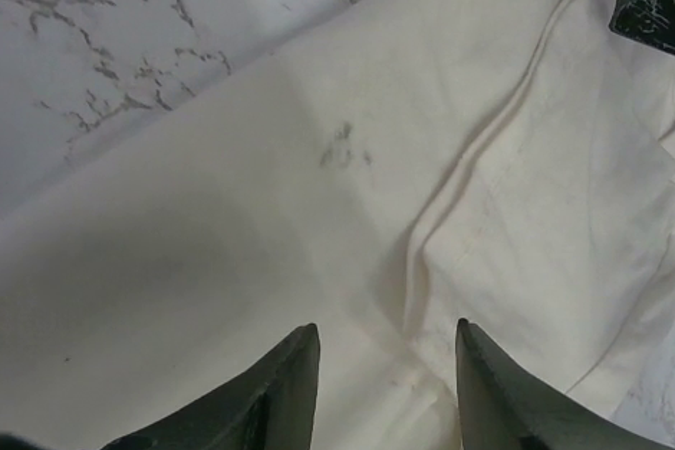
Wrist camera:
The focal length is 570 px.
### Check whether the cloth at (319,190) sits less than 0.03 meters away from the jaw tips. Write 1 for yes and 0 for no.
0

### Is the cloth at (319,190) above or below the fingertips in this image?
above

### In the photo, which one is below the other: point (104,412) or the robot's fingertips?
point (104,412)

